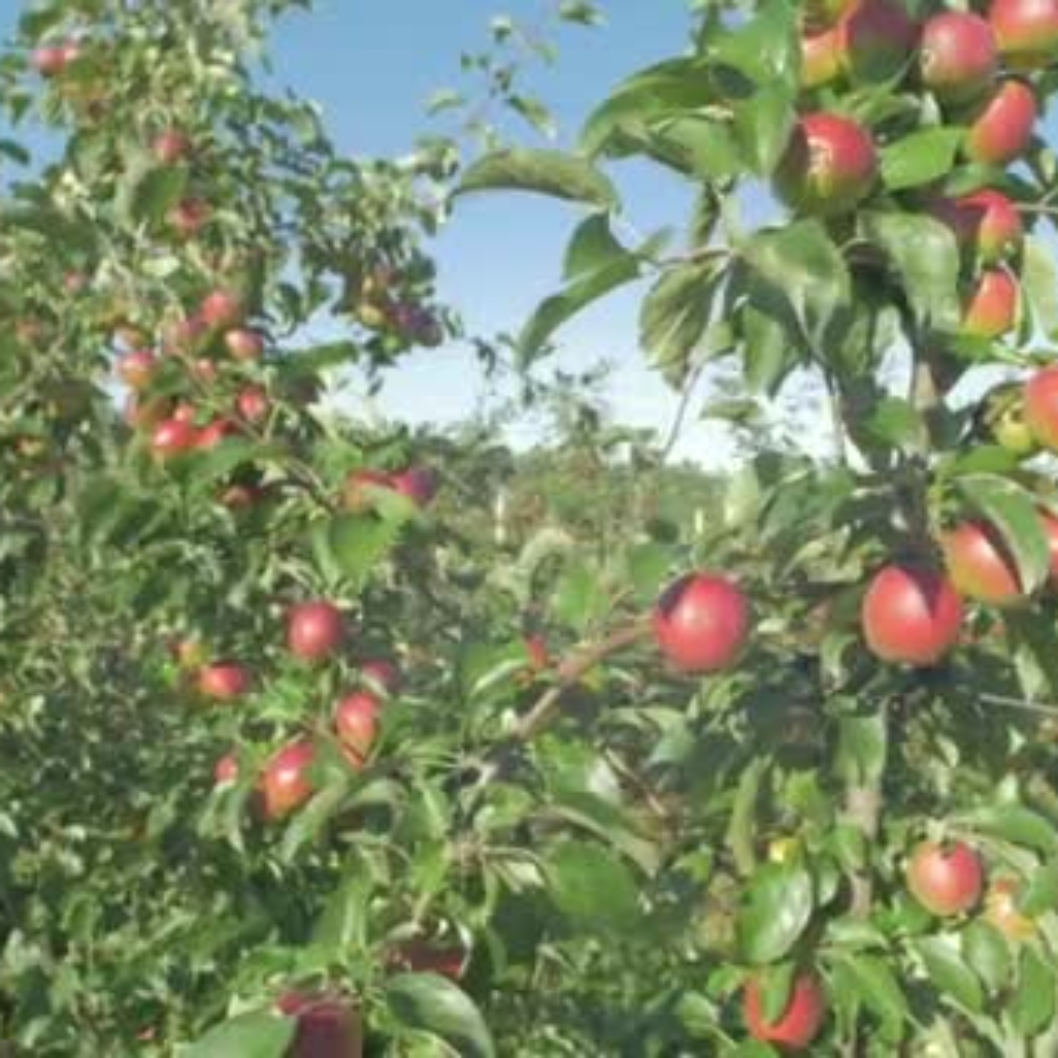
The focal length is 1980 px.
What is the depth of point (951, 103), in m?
1.31
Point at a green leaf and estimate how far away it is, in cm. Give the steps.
Position in the image: (539, 177)
Edges: (465, 171), (610, 184)
Size in the image = √((610 - 465)² + (184 - 171)²) = 146 px
Actual size ≈ 8.7 cm
Distance from the camera = focal length × actual size / size in the image = 1980 × 8.7 / 146 = 118.0 cm
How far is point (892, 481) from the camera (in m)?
1.25
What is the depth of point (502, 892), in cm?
128.5
